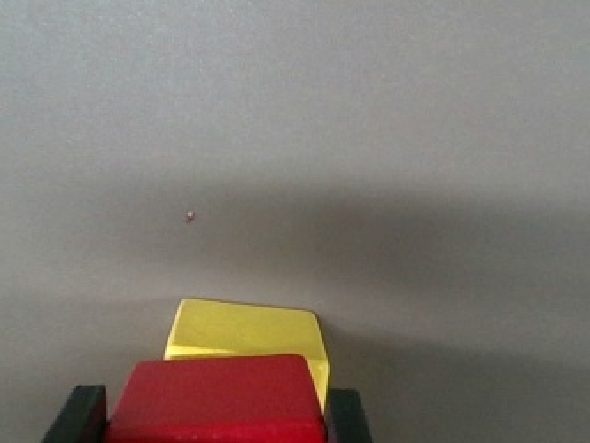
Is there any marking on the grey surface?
It is mostly plain, with one tiny reddish speck and some soft shadows.
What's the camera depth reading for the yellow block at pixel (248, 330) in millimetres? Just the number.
229
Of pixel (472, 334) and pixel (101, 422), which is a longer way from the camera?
pixel (472, 334)
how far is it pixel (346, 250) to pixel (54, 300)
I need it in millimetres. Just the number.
108
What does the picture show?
A red block sits between two dark gripper fingers at the bottom edge, with a yellow block just behind it on a plain grey surface.
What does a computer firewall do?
It filters network traffic to block unwanted connections.
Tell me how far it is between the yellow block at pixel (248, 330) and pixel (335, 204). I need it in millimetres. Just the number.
56
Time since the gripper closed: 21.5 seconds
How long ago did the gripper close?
The gripper closed 21.5 seconds ago.
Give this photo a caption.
A gripper with a red block beside a yellow one.
